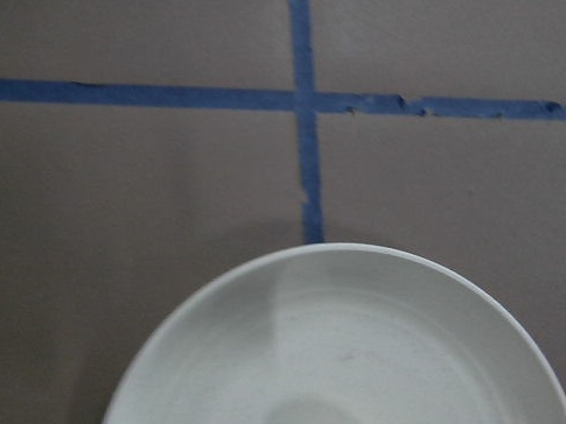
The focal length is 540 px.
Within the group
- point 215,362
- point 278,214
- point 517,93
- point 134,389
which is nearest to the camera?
point 134,389

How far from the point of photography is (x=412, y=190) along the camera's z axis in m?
0.259

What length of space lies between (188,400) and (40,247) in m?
0.088

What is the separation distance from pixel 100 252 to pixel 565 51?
0.253 meters

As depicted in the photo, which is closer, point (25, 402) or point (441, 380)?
point (25, 402)

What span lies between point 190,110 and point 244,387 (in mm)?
123

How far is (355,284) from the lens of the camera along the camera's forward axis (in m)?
0.237

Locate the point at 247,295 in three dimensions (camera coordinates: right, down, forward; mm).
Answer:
(-15, 35, 226)

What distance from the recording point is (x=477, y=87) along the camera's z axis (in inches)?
10.76

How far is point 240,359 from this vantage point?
22.8cm

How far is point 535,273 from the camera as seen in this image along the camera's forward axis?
26.6 centimetres

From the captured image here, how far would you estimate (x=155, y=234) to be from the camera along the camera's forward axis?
233 mm

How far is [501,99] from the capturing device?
0.902ft

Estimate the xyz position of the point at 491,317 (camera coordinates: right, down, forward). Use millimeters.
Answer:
(90, 46, 237)

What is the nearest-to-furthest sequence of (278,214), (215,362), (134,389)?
1. (134,389)
2. (215,362)
3. (278,214)

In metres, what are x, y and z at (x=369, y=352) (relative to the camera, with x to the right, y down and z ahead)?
(0.038, 0.062, 0.239)

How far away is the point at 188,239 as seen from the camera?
0.771 feet

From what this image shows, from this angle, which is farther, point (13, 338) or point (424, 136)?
point (424, 136)

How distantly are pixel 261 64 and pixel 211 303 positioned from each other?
0.113m

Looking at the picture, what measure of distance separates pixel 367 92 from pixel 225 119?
0.070 m

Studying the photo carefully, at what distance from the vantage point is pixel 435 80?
26.9cm

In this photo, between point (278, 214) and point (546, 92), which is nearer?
point (278, 214)

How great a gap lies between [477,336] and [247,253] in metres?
0.107
